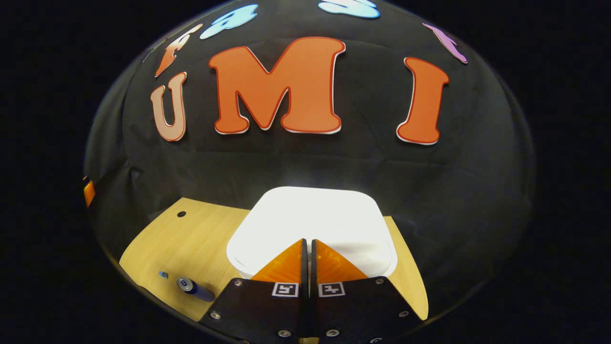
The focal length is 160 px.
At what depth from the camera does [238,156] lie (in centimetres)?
48.0

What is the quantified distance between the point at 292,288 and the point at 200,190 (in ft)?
2.527

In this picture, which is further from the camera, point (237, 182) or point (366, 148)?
point (237, 182)

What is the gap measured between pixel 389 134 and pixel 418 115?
0.123 meters

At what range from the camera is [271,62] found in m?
0.285

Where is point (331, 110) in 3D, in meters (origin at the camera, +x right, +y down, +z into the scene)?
(0.065, -0.191, 0.359)

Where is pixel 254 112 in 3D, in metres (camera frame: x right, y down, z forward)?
(-0.141, -0.199, 0.371)

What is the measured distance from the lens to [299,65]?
28.9 centimetres

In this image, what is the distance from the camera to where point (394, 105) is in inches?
13.08

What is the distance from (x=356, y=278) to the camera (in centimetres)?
7.5

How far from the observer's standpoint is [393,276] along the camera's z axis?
12.34 inches

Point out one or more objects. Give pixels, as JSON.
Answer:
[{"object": "small blue crumpled paper", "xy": [163, 274]}, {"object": "pop can", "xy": [193, 287]}]

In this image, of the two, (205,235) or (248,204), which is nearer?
(205,235)

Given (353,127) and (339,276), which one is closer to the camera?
(339,276)

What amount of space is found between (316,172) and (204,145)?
0.421 m

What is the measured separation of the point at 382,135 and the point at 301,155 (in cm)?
24.7

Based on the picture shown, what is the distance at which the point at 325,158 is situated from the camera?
0.457 metres

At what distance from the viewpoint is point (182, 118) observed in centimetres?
39.0
